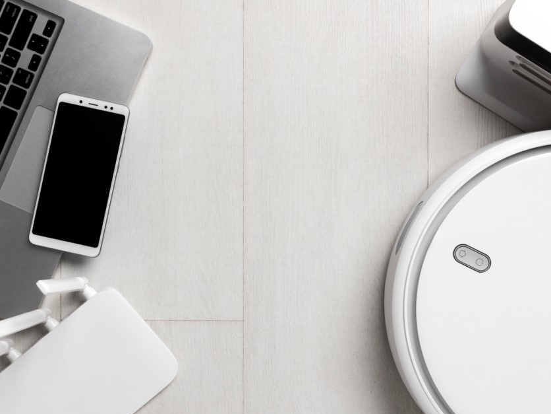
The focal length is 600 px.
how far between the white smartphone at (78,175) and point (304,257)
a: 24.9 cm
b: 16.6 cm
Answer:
a
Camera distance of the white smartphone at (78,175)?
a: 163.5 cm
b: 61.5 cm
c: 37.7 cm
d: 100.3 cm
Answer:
b
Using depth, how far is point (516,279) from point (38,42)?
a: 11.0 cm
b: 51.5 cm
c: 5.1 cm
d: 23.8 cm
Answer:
b
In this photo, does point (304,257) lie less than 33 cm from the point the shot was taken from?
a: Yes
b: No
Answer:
b
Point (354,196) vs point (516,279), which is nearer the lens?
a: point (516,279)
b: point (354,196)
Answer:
a
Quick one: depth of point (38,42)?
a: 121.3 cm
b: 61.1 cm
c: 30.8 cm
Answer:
b
